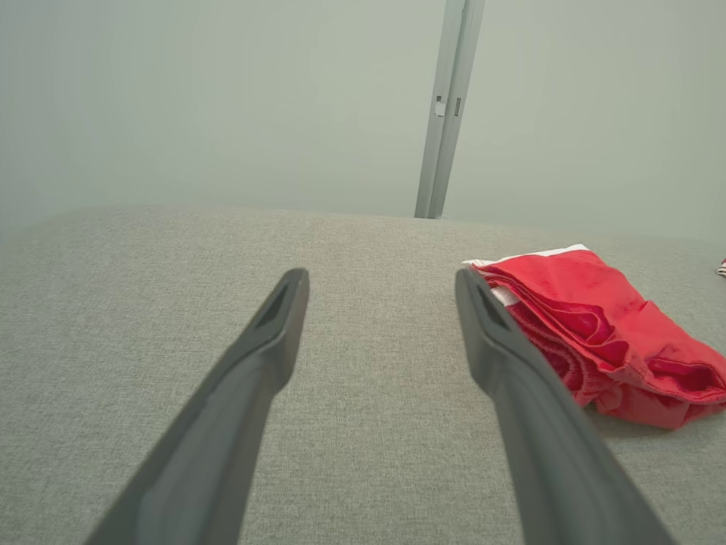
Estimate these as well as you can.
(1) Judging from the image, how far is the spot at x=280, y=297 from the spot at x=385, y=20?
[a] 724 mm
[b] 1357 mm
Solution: a
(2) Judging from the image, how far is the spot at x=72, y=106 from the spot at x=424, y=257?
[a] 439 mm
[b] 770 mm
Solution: b
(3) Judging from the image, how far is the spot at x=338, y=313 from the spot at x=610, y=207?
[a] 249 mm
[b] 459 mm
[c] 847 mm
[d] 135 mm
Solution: c
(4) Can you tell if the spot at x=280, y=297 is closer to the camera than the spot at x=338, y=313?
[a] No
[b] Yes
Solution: b
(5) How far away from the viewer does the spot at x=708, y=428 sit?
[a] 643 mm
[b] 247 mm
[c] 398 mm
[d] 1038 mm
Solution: b
